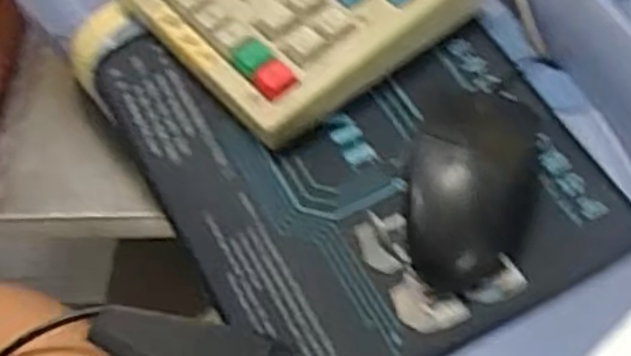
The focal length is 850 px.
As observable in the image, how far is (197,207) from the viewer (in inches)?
17.53

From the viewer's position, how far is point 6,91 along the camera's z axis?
2.003ft

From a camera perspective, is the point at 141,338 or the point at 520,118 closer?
the point at 141,338

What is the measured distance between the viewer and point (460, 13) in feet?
1.532

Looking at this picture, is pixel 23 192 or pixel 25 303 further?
pixel 23 192

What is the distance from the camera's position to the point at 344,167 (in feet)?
1.438

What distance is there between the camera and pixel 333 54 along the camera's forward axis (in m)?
0.446

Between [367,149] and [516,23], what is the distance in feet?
0.417

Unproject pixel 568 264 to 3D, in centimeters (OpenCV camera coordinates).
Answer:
(12.2, 4.2, 39.8)

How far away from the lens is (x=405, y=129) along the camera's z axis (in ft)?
1.461

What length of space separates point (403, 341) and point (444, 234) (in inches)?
2.19

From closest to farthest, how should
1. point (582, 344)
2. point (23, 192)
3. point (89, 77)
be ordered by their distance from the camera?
point (582, 344) < point (89, 77) < point (23, 192)

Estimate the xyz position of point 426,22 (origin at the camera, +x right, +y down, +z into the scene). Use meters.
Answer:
(0.060, -0.084, 0.456)

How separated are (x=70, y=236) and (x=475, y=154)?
0.998 ft

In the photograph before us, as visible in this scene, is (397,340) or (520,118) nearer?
(397,340)

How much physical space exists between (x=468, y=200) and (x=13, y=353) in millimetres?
210

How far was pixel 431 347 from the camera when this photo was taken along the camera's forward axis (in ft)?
1.257

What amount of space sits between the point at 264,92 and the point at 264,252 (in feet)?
0.274

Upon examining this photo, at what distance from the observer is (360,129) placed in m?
0.452

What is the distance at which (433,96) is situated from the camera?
1.485ft

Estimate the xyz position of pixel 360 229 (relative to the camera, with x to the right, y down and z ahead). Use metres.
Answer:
(0.022, 0.025, 0.417)

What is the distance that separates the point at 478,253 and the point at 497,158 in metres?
0.052

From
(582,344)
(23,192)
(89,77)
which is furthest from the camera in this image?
(23,192)
